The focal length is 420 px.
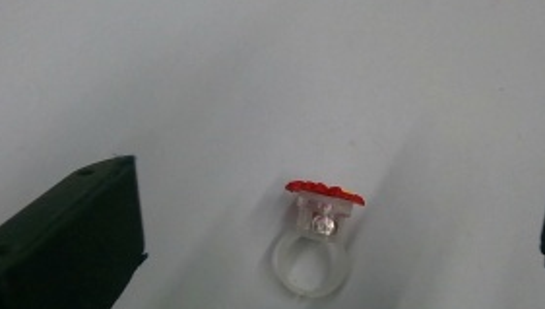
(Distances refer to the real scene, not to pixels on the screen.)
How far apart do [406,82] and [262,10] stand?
0.066 metres

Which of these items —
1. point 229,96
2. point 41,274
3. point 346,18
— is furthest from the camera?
point 346,18

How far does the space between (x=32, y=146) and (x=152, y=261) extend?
0.180 ft

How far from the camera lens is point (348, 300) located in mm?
133

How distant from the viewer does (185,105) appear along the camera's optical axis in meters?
0.153

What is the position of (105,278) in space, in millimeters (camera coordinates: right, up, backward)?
(-30, -22, -79)

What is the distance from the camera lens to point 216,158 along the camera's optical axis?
0.482 feet

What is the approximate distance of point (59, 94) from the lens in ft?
0.491

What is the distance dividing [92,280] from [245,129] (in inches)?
3.37

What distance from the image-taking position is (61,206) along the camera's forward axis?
0.071m

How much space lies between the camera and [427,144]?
0.158 meters

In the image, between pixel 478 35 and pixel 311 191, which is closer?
pixel 311 191

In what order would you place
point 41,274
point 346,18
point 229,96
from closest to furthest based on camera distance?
point 41,274 → point 229,96 → point 346,18

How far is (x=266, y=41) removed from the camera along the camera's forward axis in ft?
0.553

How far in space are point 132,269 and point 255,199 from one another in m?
0.059

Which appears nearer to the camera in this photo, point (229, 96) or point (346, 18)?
point (229, 96)

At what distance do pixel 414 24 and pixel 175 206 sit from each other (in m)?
0.128

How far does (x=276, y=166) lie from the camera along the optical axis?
0.148 m

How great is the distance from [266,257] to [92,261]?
69 millimetres

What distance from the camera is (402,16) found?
183 mm

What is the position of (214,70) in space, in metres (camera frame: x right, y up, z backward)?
(-0.022, 0.032, -0.160)

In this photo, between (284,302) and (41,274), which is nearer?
(41,274)

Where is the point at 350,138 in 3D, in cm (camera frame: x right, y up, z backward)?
(2.9, 0.6, -15.5)
